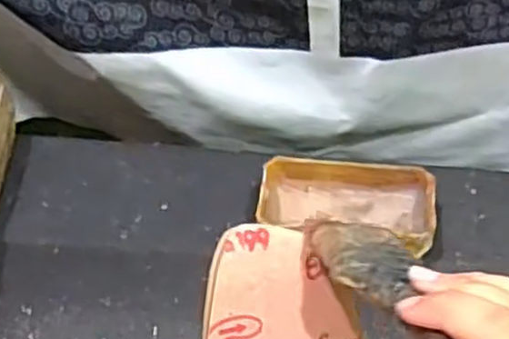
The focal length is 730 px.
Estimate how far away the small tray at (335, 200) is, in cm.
54.5
